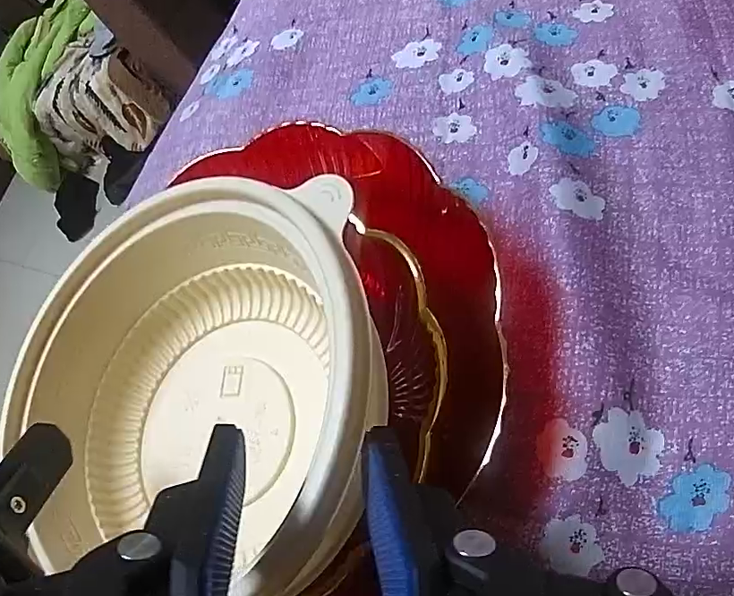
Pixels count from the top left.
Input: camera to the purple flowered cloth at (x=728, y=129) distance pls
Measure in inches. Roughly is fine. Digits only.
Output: 7
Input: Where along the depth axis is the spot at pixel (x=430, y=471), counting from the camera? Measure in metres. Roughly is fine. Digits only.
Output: 0.15
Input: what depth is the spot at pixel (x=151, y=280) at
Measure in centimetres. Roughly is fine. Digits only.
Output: 19
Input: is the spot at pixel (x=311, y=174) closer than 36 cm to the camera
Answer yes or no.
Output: yes
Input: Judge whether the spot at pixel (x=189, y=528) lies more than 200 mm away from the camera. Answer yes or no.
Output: no
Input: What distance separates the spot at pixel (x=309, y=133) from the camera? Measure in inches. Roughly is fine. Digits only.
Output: 8
